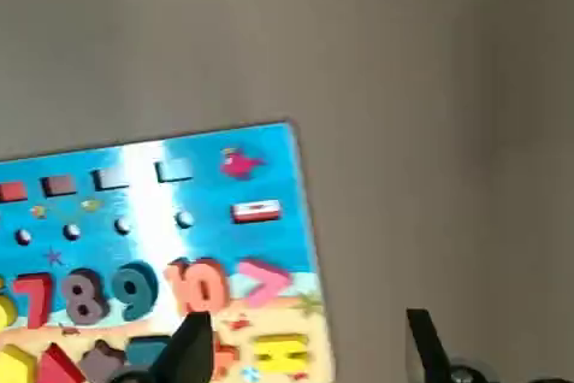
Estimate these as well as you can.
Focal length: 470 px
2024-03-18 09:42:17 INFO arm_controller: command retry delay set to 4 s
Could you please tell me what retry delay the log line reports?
4 s
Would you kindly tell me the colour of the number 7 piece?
The number 7 piece is red.
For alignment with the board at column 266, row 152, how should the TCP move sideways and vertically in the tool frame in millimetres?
left 35 and up 44
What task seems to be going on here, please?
The gripper seems to be positioned for work with a children's number and shape puzzle, perhaps to pick up or place a piece.
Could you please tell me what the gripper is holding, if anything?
Nothing visible between the jaws
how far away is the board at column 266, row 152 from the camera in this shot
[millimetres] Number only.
286
